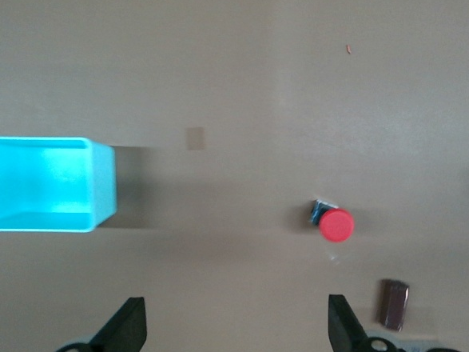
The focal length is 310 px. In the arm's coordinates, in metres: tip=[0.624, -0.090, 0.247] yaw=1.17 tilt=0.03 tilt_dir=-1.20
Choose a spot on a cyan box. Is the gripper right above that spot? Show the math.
Cyan box: pixel (53, 186)
Spot straight below the gripper: (254, 211)
Offset right in the image: about -0.274 m
Offset up in the image: about 0.041 m
Image right, in the arm's axes = (cos(yaw), sin(yaw)) = (cos(1.17), sin(1.17)) = (0.390, 0.921)
Image up, in the arm's axes = (-sin(yaw), cos(yaw)) = (-0.921, 0.390)
Move = offset right * image right + offset up * image up = -0.274 * (0.390, 0.921) + 0.041 * (-0.921, 0.390) = (-0.145, -0.236) m
New position = tip + move = (0.624, -0.090) + (-0.145, -0.236) = (0.479, -0.326) m
Distance to move = sqrt((-0.145)^2 + (-0.236)^2) = 0.277 m
Lined up (within 0.02 m)? 0.277 >= 0.02, so no
